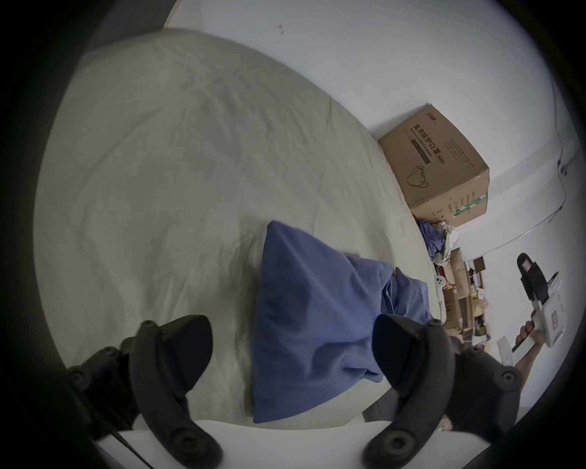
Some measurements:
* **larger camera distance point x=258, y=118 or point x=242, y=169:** point x=258, y=118
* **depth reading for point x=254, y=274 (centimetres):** 15
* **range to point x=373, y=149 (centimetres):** 71
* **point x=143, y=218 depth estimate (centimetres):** 10
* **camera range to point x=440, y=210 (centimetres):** 71
